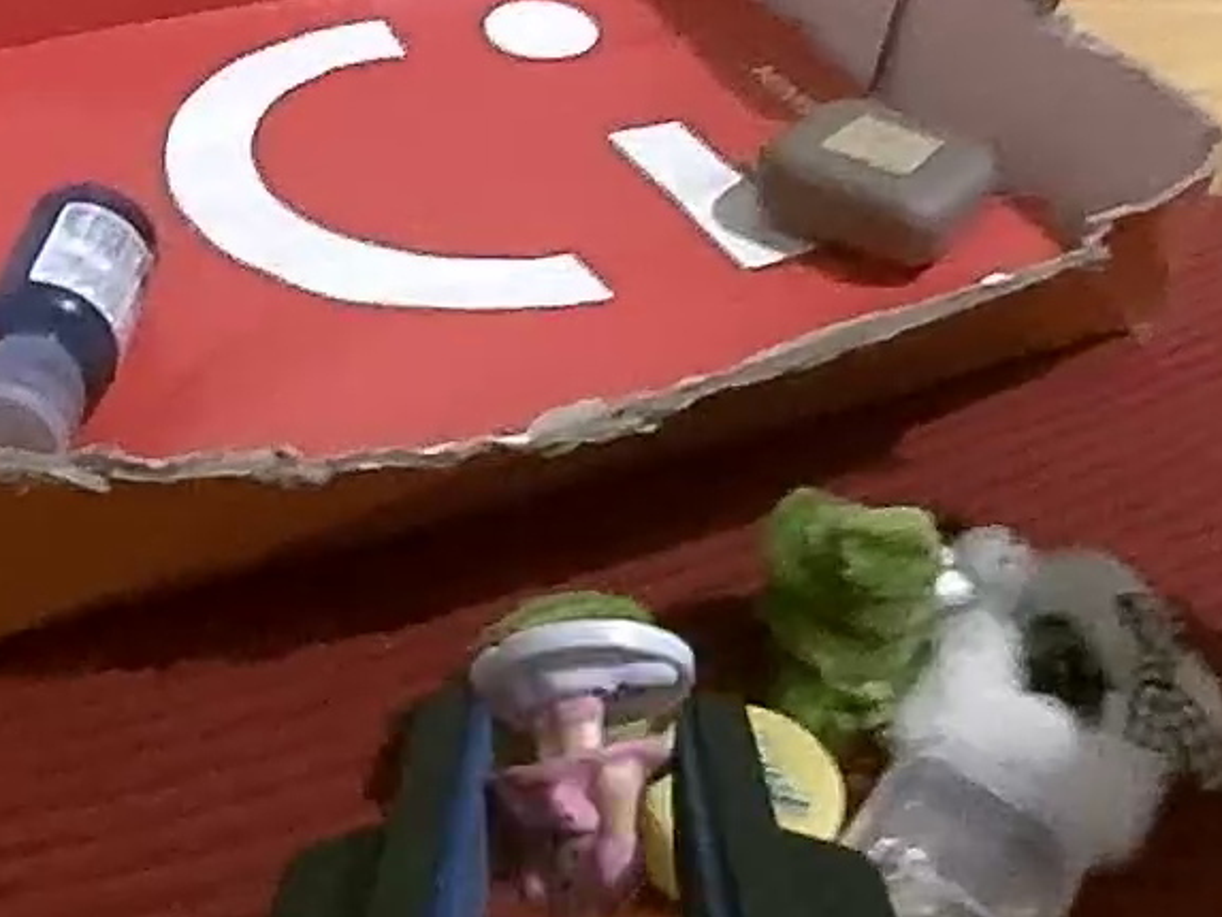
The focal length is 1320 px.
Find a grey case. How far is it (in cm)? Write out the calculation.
Pixel: (877, 184)
Endpoints: (769, 145), (964, 225)
Size in the image = sqrt((964 - 769)**2 + (225 - 145)**2) = 211 px
True size ~ 5.0 cm
Distance = focal length * true size / size in the image = 1320 * 5.0 / 211 = 31.3 cm
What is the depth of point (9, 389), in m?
0.203
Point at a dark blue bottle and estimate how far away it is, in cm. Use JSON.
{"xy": [58, 323], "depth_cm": 21.8}
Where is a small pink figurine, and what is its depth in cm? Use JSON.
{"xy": [566, 792], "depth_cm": 11.2}
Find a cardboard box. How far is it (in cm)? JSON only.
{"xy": [485, 478], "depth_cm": 20.4}
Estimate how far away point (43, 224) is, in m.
0.231
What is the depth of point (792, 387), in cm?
22.5
